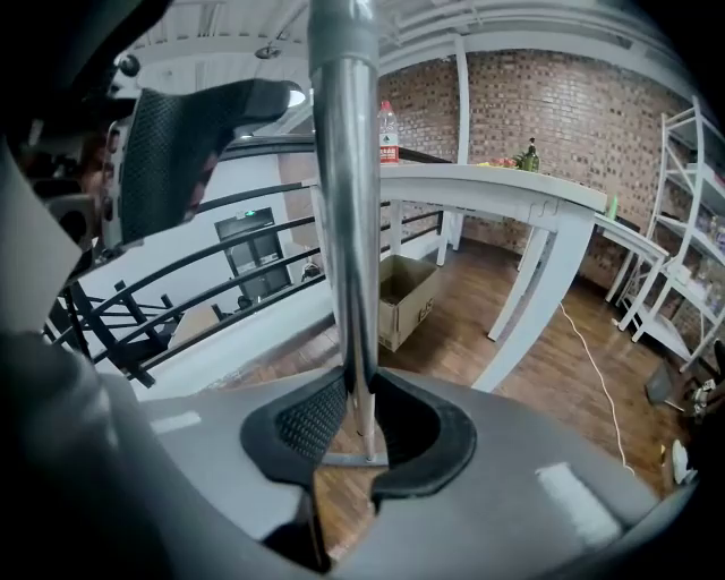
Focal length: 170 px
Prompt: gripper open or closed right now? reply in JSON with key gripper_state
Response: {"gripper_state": "open"}

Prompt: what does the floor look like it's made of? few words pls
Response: brown wood planks or wood-look flooring

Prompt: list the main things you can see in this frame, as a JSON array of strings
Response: ["metal pole", "white table", "cardboard box", "plastic bottle with red label", "dark green bottle", "white shelf", "railing", "white cable", "brick wall", "door"]

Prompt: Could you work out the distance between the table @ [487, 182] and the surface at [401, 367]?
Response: 70.9 cm

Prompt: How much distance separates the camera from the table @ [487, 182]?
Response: 20.1 cm

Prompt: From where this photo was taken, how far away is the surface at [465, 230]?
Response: 178.2 cm

